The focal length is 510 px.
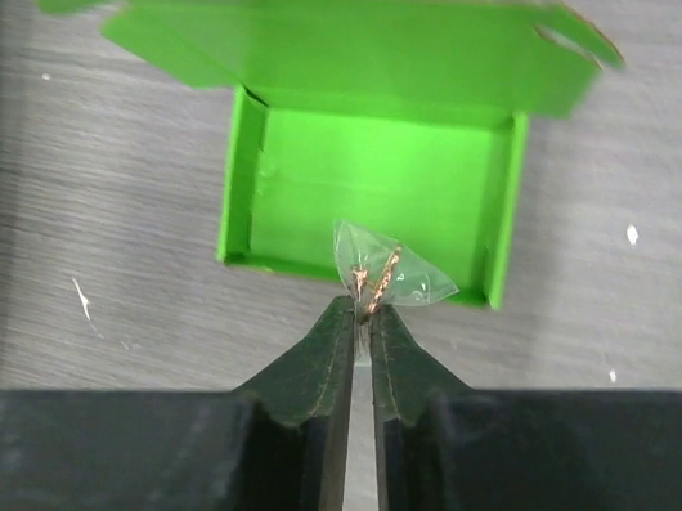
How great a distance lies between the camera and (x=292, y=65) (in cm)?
18.3

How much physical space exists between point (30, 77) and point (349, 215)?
7.88 inches

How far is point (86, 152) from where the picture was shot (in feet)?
0.918

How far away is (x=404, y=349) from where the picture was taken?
104 millimetres

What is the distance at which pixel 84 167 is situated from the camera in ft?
0.920

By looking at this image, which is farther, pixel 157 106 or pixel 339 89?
pixel 157 106

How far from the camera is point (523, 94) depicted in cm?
16.9

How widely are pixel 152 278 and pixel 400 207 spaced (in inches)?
5.37

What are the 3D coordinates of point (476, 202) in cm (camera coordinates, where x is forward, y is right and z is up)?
(22.6, 6.2, 2.4)

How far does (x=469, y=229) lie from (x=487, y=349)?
0.181 feet

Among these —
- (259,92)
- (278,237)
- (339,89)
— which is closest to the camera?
(339,89)

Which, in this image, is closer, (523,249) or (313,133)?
(523,249)

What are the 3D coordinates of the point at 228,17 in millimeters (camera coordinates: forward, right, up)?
(148, -33, 70)

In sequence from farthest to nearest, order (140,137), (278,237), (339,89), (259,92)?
(140,137) → (278,237) → (259,92) → (339,89)

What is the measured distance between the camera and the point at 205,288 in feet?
0.862

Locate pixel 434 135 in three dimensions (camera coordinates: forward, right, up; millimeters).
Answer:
(231, 43, 55)

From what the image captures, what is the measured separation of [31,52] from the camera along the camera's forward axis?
0.288 meters

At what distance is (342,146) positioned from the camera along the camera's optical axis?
24.2 centimetres

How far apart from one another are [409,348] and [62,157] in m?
0.256

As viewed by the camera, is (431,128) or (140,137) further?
(140,137)

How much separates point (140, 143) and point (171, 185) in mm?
29

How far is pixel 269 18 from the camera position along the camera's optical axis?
144 millimetres

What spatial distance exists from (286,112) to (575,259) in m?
0.152
